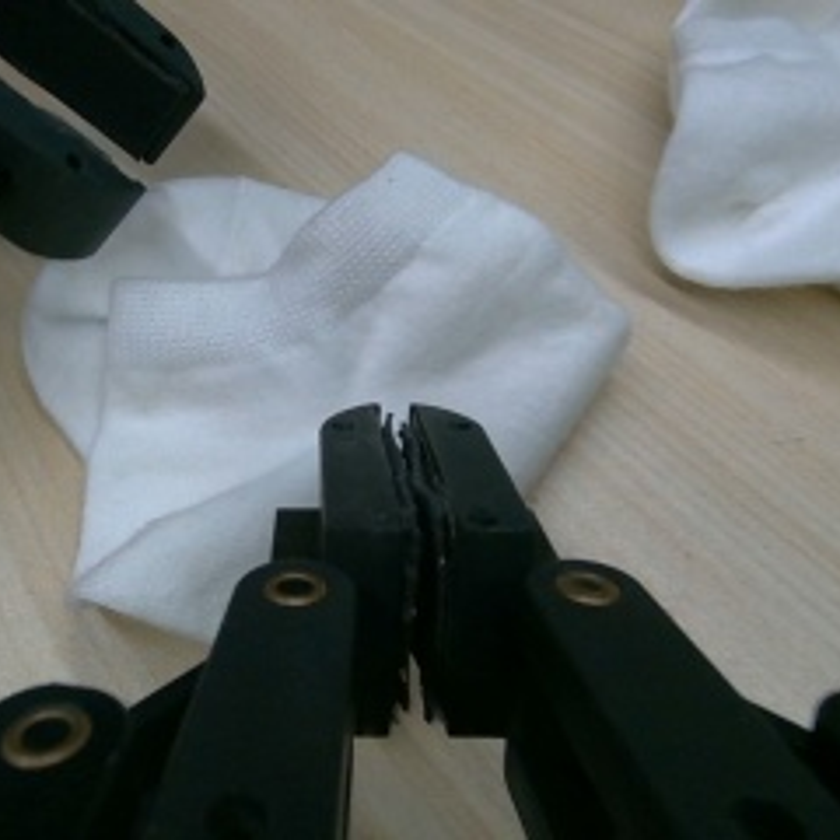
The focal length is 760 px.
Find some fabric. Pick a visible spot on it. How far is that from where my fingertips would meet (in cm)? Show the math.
Where the fingertips would meet: at (387, 463), depth ≈ 11.2 cm
Fabric: at (271, 306), depth ≈ 12.2 cm
Forward = object depth - fingertip depth = 12.2 - 11.2 = 1.0 cm
Right of the fingertips ≈ -1.8 cm
Down from the fingertips ≈ -2.5 cm
Distance = √(forward² + right² + down²) = √(1.0² + (-1.8)² + (-2.5)²) = 3.2 cm
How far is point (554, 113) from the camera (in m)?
0.18
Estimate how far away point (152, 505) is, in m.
0.12
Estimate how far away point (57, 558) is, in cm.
13.1
